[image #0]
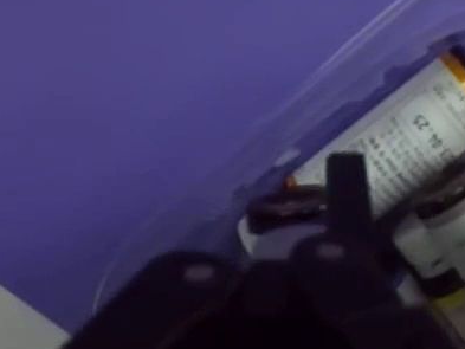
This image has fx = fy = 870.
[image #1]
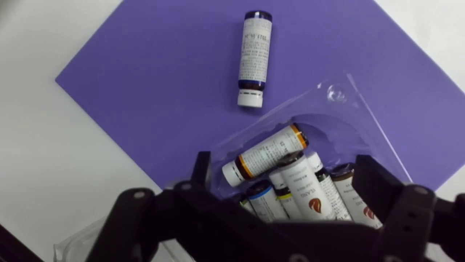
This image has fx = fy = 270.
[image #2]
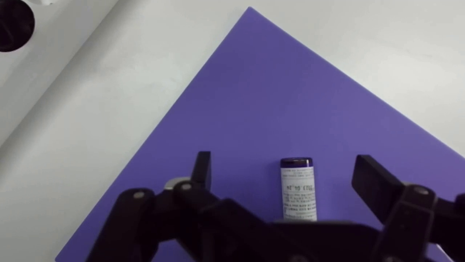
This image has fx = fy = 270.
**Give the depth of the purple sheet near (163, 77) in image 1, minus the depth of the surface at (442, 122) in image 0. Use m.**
0.047 m

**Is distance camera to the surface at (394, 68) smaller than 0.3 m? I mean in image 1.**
yes

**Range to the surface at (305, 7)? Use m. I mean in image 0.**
0.237 m

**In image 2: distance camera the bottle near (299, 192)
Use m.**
0.188 m

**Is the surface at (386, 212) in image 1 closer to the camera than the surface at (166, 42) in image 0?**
yes

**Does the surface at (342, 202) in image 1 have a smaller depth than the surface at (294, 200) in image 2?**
no

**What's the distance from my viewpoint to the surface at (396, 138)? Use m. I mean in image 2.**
0.214 m

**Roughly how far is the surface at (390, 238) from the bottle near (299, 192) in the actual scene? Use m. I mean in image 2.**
0.111 m

